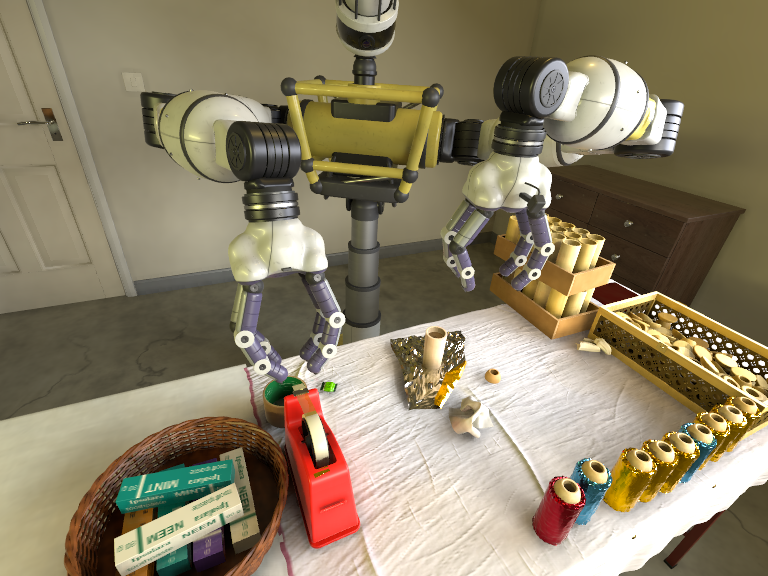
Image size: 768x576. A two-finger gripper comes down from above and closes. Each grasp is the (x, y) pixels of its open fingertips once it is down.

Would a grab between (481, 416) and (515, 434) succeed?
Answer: No

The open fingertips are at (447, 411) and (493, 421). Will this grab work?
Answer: Yes

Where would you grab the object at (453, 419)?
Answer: [[455, 408], [484, 425]]

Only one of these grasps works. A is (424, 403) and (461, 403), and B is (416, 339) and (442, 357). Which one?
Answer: B

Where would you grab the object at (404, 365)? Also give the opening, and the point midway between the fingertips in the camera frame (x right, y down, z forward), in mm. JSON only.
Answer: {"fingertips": [[421, 348], [448, 346]], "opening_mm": 64, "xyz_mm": [115, 134, 859]}

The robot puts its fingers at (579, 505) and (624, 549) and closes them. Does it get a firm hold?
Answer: No

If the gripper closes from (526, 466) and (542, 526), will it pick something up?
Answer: No

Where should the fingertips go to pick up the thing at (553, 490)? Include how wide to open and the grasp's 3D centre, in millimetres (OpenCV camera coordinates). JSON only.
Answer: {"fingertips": [[539, 484], [588, 518]], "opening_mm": 70, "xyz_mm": [257, 306, 549]}

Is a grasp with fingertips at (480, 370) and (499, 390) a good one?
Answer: Yes

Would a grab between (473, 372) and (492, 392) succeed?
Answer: No

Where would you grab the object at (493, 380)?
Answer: [[480, 374], [505, 382]]

